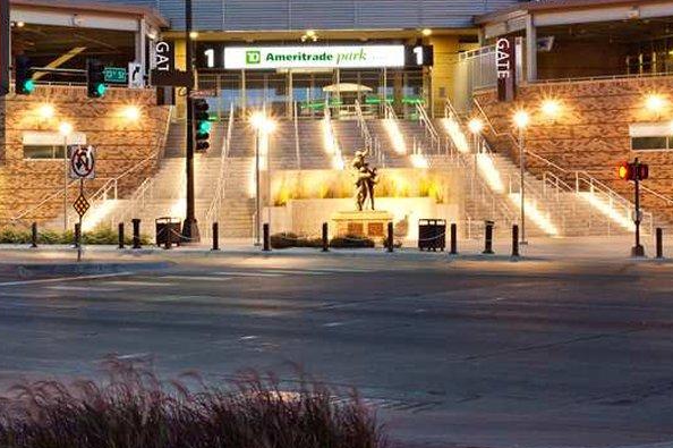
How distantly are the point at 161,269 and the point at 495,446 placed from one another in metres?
27.6

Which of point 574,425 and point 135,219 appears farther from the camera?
point 135,219

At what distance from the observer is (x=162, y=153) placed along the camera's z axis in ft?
213

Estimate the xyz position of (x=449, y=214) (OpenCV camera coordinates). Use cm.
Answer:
(390, -33, 5662)

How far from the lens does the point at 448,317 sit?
26353 millimetres

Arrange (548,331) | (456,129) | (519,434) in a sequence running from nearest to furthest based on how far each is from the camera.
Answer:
1. (519,434)
2. (548,331)
3. (456,129)

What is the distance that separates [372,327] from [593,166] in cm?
3760

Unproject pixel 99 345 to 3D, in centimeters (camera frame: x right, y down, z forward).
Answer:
(-327, 166, 2250)

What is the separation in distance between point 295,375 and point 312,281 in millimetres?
16249

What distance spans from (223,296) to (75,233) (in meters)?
19.3

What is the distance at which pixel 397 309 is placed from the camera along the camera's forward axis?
28.0m

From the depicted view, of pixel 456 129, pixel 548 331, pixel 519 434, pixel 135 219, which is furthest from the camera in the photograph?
pixel 456 129

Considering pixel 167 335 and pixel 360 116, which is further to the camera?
pixel 360 116

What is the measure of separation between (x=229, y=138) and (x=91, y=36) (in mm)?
10317

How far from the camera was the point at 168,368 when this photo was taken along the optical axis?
19.7m

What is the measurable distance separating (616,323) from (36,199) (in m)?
38.0

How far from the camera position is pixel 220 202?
5677 cm

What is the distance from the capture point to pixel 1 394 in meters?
17.1

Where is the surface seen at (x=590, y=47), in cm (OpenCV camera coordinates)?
(1194, -830, 7631)

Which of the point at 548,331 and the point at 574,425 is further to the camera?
the point at 548,331

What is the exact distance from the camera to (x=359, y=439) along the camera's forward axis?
1029 cm

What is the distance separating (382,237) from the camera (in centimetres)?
5251

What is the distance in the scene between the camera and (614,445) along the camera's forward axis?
13.7 metres
